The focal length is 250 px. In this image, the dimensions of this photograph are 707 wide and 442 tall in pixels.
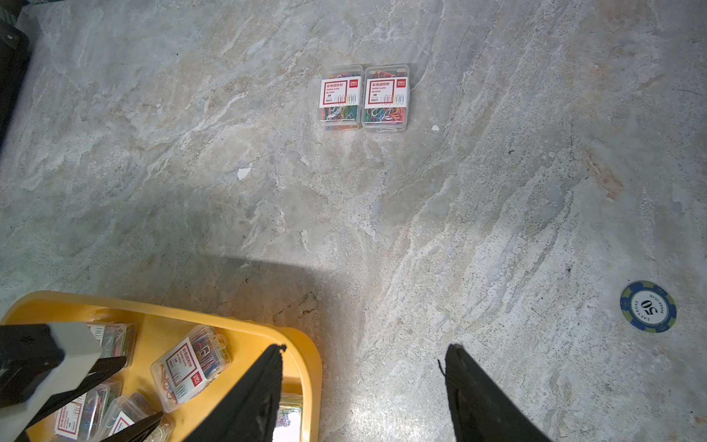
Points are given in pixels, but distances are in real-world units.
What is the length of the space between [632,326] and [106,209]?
0.630 m

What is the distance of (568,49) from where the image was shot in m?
0.280

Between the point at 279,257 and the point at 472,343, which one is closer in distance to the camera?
the point at 472,343

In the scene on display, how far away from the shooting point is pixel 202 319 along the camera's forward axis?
0.725 ft

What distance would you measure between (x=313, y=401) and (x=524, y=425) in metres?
0.175

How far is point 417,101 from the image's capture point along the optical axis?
0.302 meters

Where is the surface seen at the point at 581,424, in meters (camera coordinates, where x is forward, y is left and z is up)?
(0.218, -0.196, -0.169)

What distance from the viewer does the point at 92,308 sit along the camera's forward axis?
31.4cm

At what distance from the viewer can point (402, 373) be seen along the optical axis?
25.0 cm

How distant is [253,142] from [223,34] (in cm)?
18.5

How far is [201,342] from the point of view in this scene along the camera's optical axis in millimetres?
268

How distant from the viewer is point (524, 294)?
0.244 m

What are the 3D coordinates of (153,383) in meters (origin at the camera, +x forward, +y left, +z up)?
(0.288, 0.239, -0.179)

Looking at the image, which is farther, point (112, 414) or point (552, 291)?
point (112, 414)

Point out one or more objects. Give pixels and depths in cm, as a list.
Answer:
- blue poker chip [647, 306]: 22.4 cm
- storage box [306, 352]: 21.6 cm

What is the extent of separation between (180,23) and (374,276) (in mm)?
483

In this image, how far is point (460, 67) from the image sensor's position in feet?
0.984

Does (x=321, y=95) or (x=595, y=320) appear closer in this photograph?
(x=595, y=320)
